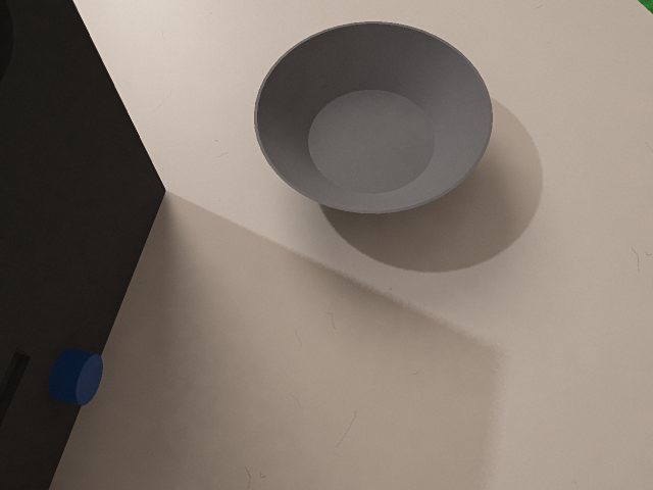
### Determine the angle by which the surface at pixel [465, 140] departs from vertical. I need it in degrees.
44

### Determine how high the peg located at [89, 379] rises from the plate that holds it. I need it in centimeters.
0.9

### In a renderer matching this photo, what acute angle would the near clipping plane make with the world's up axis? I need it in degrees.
63

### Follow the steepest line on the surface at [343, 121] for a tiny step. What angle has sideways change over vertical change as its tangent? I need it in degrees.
90

